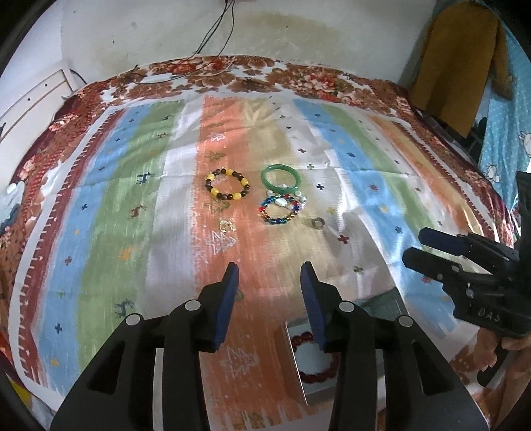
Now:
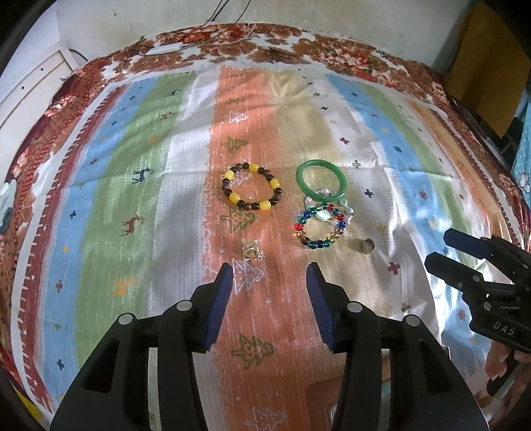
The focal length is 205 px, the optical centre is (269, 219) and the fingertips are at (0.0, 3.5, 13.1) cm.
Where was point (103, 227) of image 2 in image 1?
[112, 215]
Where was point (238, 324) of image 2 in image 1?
[215, 276]
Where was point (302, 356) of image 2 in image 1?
[267, 302]
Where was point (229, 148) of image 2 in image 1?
[211, 159]
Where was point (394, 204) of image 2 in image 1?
[343, 194]
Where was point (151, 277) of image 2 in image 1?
[151, 245]
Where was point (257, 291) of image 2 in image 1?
[230, 253]
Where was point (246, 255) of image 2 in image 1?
[222, 228]
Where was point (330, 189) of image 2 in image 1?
[287, 184]
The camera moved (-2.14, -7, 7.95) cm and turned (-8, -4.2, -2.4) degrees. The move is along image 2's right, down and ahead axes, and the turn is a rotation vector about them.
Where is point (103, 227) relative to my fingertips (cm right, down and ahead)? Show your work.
In image 1: (112, 215)
Lens distortion: too large to triangulate
Depth by eye ≈ 21.0 cm
Right of the camera ≈ -22.6 cm
Down from the camera ≈ 1.2 cm
From the fingertips = (right, down, depth) - fingertips = (-22.6, 1.2, 21.0) - (0.0, 3.5, 13.1) = (-22.6, -2.3, 7.9) cm
Would the fingertips close on that exact spot? no
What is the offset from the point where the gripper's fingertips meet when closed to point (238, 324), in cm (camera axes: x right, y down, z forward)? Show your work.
In image 1: (215, 276)
Lens distortion: too large to triangulate
Depth by eye ≈ 18.3 cm
Right of the camera ≈ -3.0 cm
Down from the camera ≈ 10.5 cm
From the fingertips = (right, down, depth) - fingertips = (-3.0, 10.5, 18.3) - (0.0, 3.5, 13.1) = (-3.0, 7.0, 5.2) cm
Would the fingertips close on that exact spot? no
